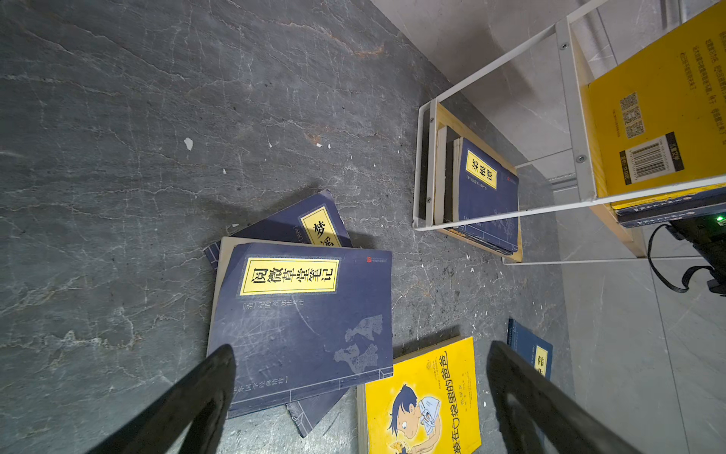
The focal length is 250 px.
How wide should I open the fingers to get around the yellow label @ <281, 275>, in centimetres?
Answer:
3.1cm
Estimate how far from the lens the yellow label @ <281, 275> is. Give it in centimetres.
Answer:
22.4cm
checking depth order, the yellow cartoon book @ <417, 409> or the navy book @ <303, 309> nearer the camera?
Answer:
the navy book
